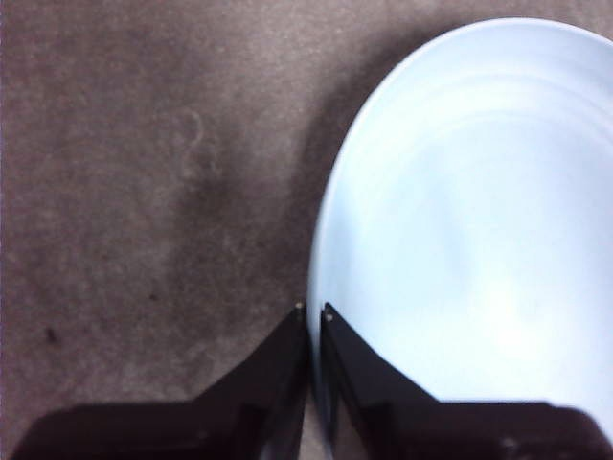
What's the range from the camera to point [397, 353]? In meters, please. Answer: around 0.151m
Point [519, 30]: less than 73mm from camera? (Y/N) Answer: N
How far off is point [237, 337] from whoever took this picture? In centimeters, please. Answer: around 14.4cm
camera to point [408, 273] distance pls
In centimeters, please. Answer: around 15.6cm
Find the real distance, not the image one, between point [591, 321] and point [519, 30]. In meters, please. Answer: around 0.115m
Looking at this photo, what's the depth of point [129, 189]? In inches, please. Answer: around 5.5in
